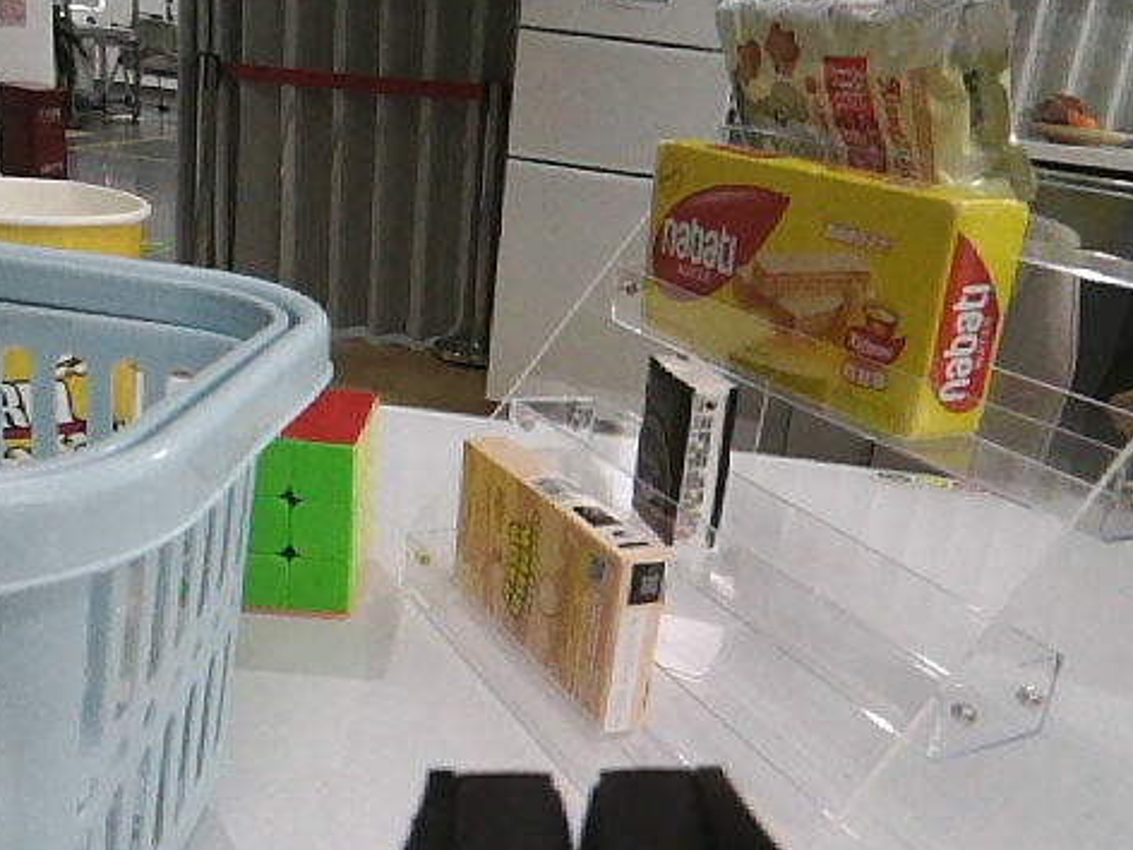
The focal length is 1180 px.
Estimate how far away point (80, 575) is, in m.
0.223
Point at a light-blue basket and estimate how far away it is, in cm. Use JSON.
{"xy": [15, 627], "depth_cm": 22.9}
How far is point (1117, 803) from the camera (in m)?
0.510
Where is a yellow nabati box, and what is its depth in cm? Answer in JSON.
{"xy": [853, 289], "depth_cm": 47.2}
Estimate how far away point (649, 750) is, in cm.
49.9
